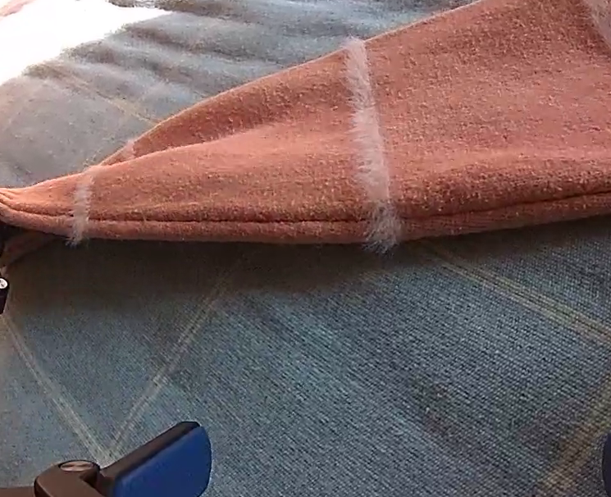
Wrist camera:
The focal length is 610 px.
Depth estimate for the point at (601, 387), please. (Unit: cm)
It's roughly 16 cm from the lens.
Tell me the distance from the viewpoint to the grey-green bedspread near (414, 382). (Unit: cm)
20 cm or so.
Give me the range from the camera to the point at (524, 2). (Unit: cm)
The camera is 24 cm from the point at (524, 2).
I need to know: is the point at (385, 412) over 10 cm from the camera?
yes
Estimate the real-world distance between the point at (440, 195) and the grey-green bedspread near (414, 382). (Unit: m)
approx 0.07 m
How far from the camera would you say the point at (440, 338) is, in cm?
The depth is 20 cm.
